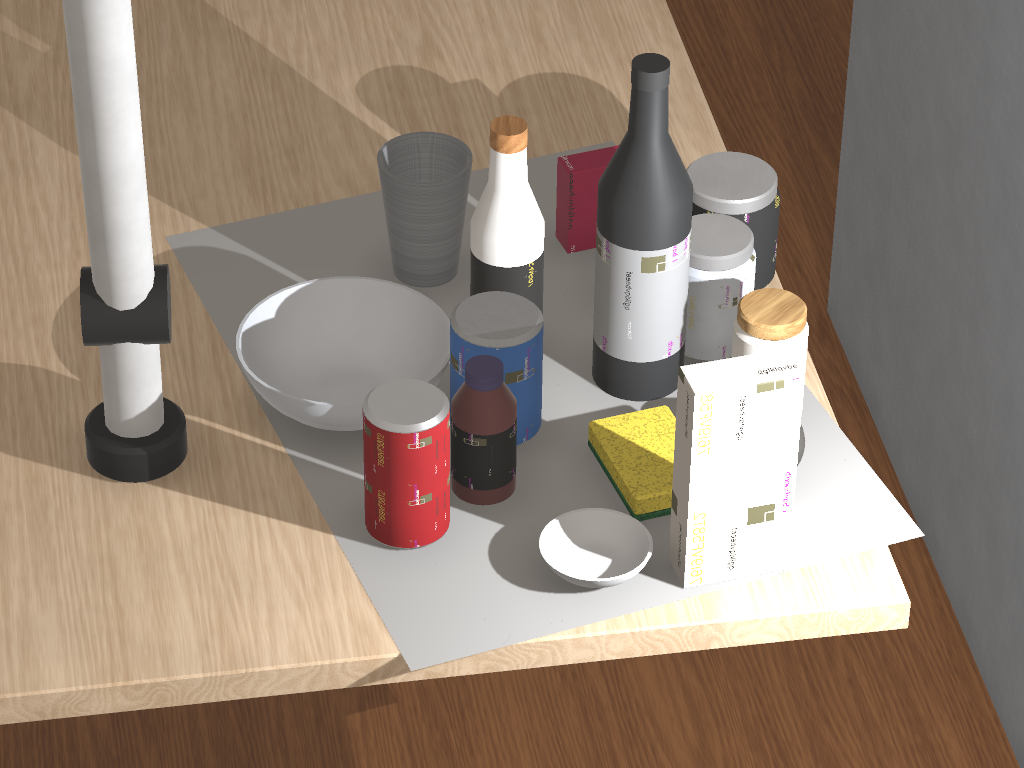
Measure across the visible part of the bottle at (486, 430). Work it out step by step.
Real size: about 5.1 cm
Endpoints: (451, 430), (516, 430)
Size in the image = 516 - 451 = 65 px
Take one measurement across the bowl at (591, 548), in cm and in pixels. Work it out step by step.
Real size: about 8.6 cm
Endpoints: (540, 548), (652, 548)
Size in the image = 652 - 540 = 112 px
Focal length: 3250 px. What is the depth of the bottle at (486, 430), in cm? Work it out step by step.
Distance = focal length * real size / size in the image = 3250 * 5.1 / 65 = 255.0 cm
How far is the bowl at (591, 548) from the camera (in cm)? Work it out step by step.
Distance = focal length * real size / size in the image = 3250 * 8.6 / 112 = 249.6 cm
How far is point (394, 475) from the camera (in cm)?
246.3
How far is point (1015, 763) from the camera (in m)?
3.417
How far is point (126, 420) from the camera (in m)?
2.553
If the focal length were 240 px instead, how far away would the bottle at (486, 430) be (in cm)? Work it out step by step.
Distance = focal length * real size / size in the image = 240 * 5.1 / 65 = 18.8 cm
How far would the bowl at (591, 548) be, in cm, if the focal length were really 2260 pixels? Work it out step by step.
Distance = focal length * real size / size in the image = 2260 * 8.6 / 112 = 173.5 cm
